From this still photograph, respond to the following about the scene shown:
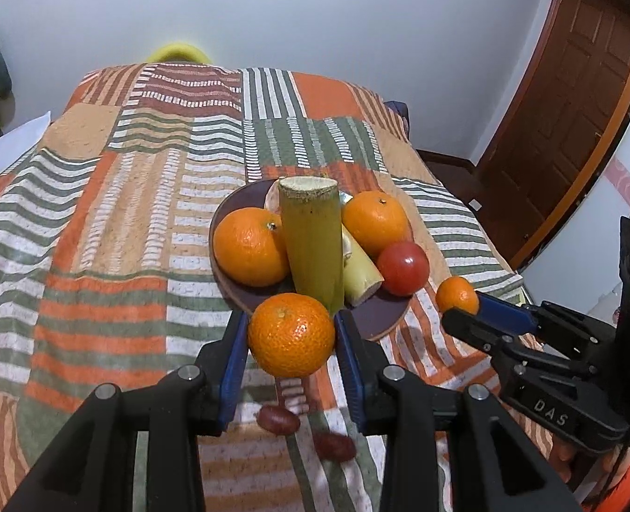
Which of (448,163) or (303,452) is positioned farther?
(448,163)

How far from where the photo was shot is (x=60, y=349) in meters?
0.14

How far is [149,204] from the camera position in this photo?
245 millimetres

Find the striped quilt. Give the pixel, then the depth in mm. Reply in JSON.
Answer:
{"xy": [83, 272], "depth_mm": 177}

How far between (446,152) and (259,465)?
2.22m

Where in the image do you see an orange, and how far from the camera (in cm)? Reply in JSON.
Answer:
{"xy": [291, 335], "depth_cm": 10.2}

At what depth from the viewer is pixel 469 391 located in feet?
0.22

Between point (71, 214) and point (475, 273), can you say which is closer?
point (71, 214)

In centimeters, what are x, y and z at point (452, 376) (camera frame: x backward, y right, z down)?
(-22.9, 13.0, 11.2)

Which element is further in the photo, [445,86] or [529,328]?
[445,86]

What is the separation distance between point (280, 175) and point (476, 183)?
2.09 metres

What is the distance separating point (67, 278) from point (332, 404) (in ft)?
0.76

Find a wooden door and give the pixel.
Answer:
[572,108]

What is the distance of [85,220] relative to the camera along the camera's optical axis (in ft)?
0.66

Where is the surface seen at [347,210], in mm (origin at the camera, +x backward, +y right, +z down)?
(-269, 31, -43)

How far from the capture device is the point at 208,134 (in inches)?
14.00

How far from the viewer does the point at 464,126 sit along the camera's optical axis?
1.72 m

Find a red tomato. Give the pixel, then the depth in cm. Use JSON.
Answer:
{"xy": [403, 268], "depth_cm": 23.2}

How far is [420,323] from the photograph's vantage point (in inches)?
10.13

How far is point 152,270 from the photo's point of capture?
7.83 inches

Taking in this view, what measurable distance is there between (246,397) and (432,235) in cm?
28.4

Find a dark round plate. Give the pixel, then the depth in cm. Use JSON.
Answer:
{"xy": [379, 318], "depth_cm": 23.4}
